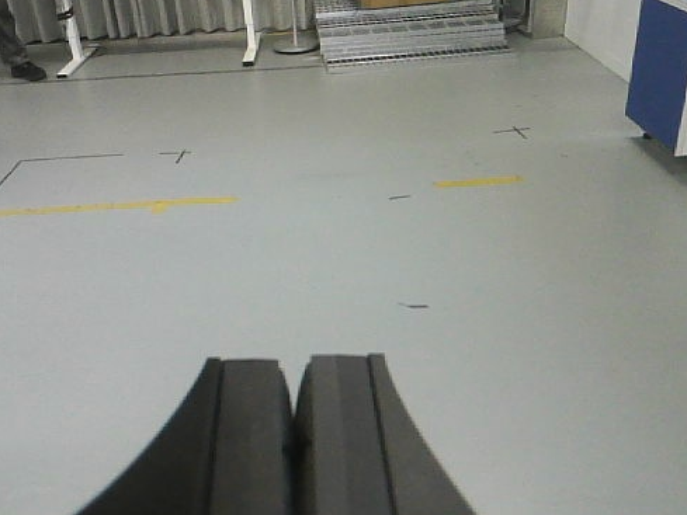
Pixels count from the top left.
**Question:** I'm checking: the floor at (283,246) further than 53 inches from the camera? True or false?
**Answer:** true

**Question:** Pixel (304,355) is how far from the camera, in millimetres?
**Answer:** Looks like 1547 millimetres.

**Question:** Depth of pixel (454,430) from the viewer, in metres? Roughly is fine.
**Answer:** About 1.35 metres from the camera.

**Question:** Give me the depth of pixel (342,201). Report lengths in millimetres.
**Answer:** Approximately 2208 millimetres.

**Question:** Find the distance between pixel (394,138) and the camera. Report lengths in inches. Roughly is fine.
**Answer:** Its depth is about 104 inches.

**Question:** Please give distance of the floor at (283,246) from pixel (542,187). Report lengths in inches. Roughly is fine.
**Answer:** Looks like 34 inches.

